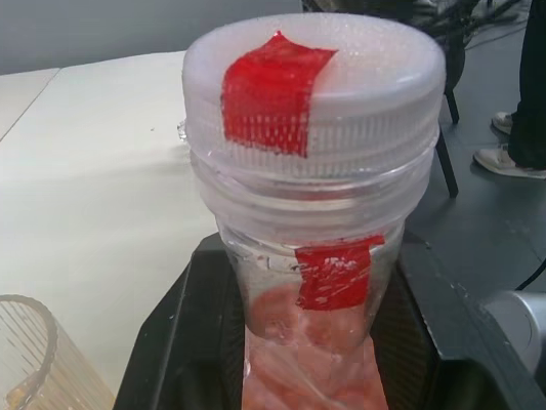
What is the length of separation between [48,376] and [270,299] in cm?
11.3

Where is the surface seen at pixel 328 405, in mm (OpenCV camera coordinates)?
(12, 42, 86)

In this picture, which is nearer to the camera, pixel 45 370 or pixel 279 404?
pixel 279 404

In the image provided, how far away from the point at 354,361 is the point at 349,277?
0.03 meters

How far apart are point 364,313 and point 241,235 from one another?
1.00 inches

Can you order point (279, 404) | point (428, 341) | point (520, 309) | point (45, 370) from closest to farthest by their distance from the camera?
point (428, 341), point (279, 404), point (45, 370), point (520, 309)

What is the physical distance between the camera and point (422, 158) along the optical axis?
0.06 meters

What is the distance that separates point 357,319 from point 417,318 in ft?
0.04

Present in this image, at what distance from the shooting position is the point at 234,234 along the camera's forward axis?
65 mm

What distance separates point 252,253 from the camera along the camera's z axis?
64 mm

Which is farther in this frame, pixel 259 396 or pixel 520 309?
pixel 520 309

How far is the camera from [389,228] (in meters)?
0.06

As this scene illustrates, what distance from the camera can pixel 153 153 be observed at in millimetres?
408

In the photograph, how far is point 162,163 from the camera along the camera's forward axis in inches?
15.45

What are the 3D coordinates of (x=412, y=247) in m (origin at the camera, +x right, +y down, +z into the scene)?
(0.024, 0.007, 0.069)

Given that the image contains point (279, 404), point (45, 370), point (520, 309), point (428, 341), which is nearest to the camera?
point (428, 341)

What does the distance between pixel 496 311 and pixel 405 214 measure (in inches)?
14.47

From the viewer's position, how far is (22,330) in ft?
0.54

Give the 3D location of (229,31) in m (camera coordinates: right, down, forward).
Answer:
(-0.007, -0.029, 0.067)

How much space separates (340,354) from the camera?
76 mm

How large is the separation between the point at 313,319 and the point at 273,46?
0.04 meters

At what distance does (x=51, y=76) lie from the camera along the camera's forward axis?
61.5 centimetres

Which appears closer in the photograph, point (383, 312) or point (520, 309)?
point (383, 312)
